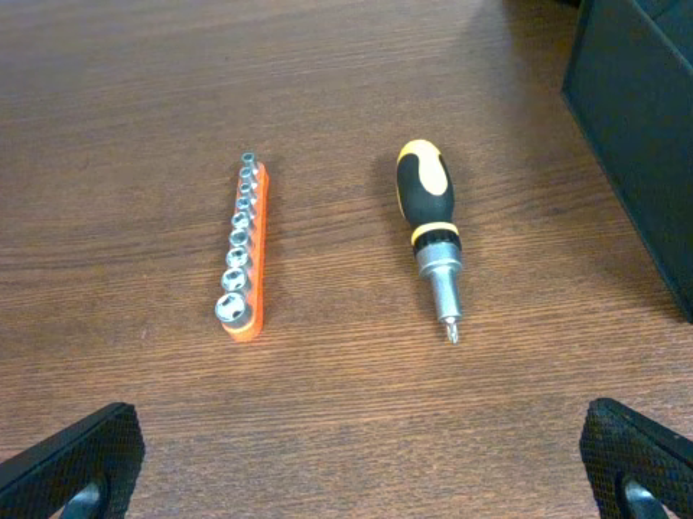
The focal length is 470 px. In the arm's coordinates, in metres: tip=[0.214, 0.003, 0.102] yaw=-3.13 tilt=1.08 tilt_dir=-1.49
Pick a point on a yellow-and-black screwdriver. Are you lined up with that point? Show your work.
Yellow-and-black screwdriver: at (423, 179)
Going straight down, the gripper lands at: (397, 508)
Gap right in the image ≈ 0.021 m
Gap up in the image ≈ 0.152 m
Image right, in the arm's axes = (cos(yaw), sin(yaw)) = (cos(-3.13), sin(-3.13)) = (-1.000, -0.012)
Image up, in the arm's axes = (-sin(yaw), cos(yaw)) = (0.012, -1.000)
Move = gap right × image right + gap up × image up = 0.021 × (-1.000, -0.012) + 0.152 × (0.012, -1.000) = (-0.019, -0.152) m
New position = tip + move = (0.214, 0.003) + (-0.019, -0.152) = (0.195, -0.149) m
Distance to move = √((-0.019)² + (-0.152)²) = 0.153 m
Lined up (within 0.02 m)? 0.153 ≥ 0.02, so no
